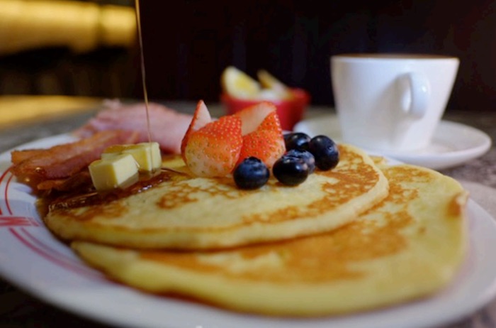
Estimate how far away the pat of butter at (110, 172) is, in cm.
32.3
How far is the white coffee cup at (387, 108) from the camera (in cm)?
45.4
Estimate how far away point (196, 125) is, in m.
0.357
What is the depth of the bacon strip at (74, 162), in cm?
37.7
